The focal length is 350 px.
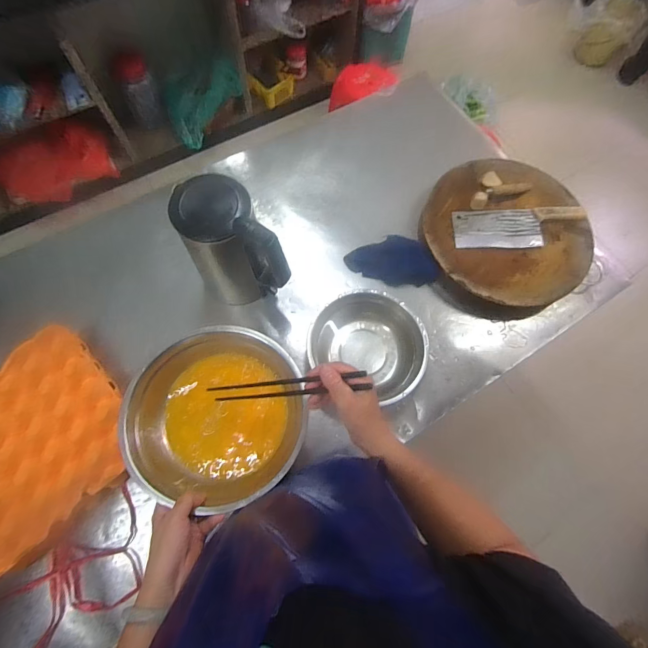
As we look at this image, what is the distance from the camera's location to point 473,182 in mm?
832

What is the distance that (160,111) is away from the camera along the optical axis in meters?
1.78

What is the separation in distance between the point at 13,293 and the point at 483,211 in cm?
103.0

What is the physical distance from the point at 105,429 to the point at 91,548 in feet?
0.73

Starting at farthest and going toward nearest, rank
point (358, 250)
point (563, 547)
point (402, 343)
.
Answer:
point (563, 547), point (358, 250), point (402, 343)

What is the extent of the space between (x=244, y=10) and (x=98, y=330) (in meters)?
1.58

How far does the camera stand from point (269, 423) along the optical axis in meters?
0.60

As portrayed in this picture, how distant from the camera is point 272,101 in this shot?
6.448 ft

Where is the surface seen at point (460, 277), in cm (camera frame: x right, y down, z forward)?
(29.8, -10.0, 76.7)

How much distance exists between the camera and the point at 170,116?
175.3 cm

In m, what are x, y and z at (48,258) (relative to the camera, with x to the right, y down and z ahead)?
(-0.592, -0.141, 0.758)

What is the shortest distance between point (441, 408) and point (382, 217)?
1.508 feet

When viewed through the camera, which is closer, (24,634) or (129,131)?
(24,634)

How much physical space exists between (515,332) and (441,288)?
0.634 ft

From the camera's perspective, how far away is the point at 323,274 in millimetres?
809

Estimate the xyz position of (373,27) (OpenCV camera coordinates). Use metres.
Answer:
(0.262, -1.570, 1.869)

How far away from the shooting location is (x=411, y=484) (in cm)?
42.5

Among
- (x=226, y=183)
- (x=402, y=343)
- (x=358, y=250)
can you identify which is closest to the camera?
(x=226, y=183)

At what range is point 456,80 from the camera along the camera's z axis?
82.60 inches

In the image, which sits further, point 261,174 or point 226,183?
point 261,174

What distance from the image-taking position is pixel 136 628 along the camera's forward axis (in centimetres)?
39.0

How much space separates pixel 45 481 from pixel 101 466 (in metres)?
0.10

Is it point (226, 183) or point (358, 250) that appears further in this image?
point (358, 250)
